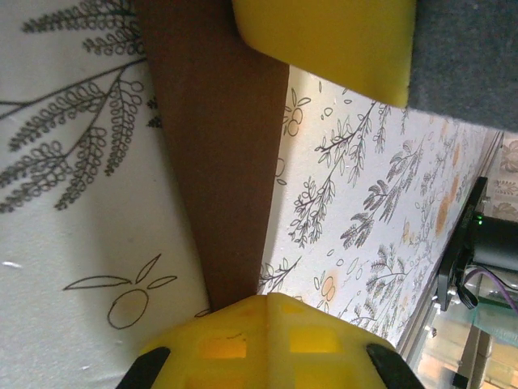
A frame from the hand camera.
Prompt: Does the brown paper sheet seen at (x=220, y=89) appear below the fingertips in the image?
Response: No.

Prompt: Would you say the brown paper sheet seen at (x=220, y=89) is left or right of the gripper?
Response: That's left.

